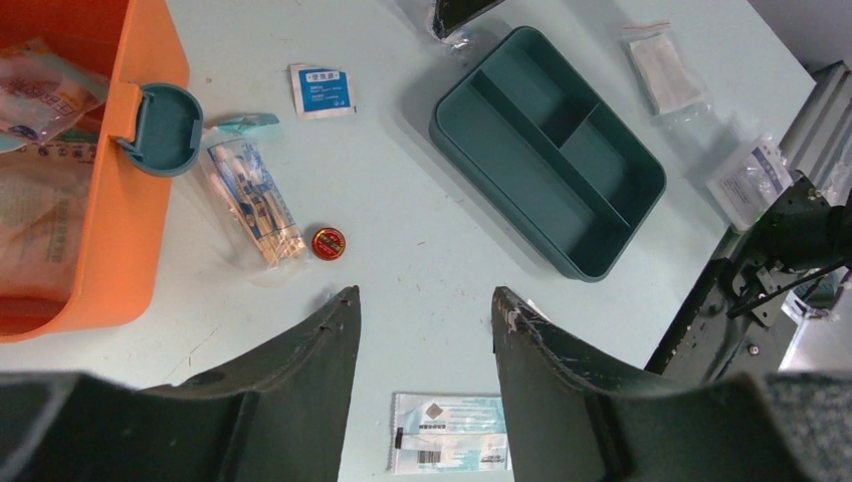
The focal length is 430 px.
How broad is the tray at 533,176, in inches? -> Approximately 8.5 in.
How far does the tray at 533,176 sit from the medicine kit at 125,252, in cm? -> Approximately 32.6 cm.
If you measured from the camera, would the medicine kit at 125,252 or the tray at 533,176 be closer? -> The medicine kit.
